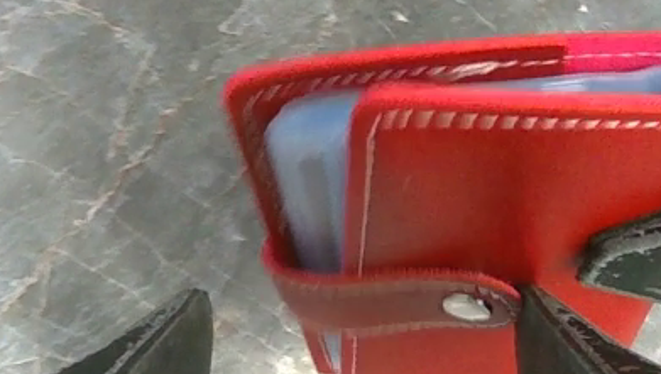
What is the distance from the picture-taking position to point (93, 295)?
20.4 centimetres

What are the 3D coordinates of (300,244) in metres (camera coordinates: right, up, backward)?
(-0.005, -0.010, -0.131)

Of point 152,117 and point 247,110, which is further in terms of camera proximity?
point 152,117

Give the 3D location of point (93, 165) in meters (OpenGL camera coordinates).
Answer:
(-0.066, 0.006, -0.208)

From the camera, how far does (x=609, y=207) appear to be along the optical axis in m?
0.120

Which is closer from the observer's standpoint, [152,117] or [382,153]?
[382,153]

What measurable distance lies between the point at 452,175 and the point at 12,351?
14.0cm

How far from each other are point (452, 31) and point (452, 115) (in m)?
0.159

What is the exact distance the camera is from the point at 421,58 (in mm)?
110

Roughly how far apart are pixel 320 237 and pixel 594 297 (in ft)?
0.183

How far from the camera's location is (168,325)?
119 millimetres

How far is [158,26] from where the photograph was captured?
21.7 cm

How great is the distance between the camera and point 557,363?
11.0cm

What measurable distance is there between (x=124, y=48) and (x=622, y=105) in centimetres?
15.3

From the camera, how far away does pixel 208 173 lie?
21.9cm

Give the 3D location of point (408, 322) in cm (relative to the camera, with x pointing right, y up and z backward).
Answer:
(1.5, -2.6, -13.7)

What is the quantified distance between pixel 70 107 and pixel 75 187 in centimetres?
2.2

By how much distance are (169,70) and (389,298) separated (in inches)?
4.61

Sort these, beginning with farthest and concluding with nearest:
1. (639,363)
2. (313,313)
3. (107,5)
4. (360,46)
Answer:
(360,46), (107,5), (313,313), (639,363)

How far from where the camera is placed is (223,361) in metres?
0.215

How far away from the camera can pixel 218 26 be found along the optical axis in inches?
8.82

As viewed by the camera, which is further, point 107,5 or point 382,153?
point 107,5

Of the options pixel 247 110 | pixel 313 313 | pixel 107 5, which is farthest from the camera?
pixel 107 5
